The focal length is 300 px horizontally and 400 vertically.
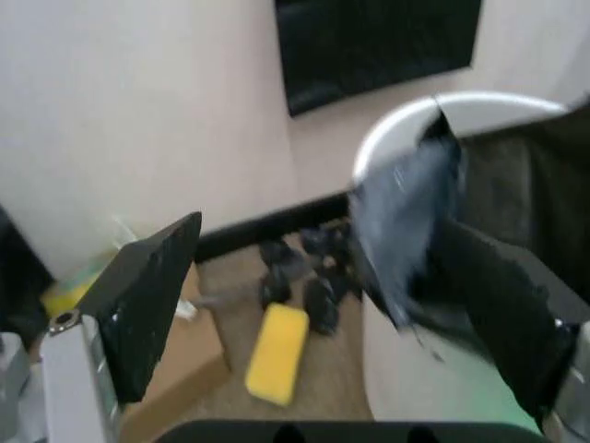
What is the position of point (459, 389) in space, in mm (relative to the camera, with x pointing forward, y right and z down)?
(217, 120, 91)

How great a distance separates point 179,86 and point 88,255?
0.292 meters

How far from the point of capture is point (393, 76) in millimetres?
461

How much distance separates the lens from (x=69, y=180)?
45.3 centimetres

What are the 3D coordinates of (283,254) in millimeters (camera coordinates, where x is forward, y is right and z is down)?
(578, -21, 47)

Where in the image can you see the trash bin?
[433, 106]

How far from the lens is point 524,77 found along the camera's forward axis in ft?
1.835

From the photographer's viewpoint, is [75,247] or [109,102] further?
[75,247]

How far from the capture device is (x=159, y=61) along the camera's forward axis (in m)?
0.408

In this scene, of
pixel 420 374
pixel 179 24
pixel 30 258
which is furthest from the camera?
pixel 30 258

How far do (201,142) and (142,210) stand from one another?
0.142 meters

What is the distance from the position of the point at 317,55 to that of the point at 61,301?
457 mm

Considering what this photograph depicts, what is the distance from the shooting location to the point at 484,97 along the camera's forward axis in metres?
0.323

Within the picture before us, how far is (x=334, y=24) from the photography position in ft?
1.338

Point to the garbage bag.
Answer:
[406,211]

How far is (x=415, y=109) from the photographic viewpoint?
0.320 metres

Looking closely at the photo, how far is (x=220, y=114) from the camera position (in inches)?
18.22

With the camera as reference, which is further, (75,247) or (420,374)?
(75,247)

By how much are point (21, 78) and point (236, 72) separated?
27.4 cm
